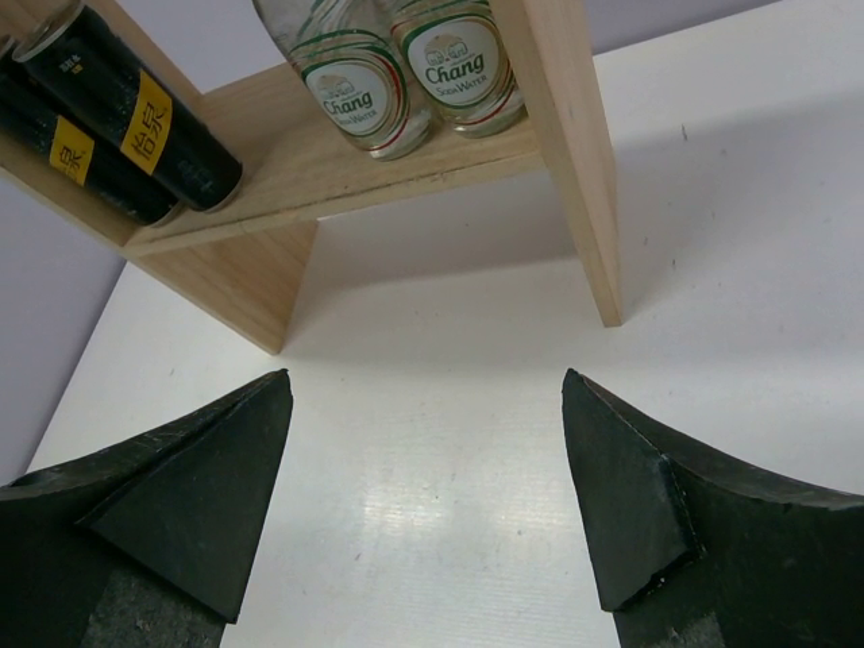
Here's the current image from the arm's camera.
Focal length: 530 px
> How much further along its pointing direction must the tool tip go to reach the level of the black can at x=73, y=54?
Roughly 23.7 centimetres ahead of the tips.
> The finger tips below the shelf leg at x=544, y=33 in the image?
Yes.
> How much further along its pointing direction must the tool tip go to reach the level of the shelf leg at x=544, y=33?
Roughly 19.7 centimetres ahead of the tips.
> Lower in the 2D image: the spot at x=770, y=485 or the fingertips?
In the 2D image, the spot at x=770, y=485 appears lower than the fingertips.
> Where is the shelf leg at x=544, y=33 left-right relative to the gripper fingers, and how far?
Approximately 5.4 centimetres to the right.
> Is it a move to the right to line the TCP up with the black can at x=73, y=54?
no
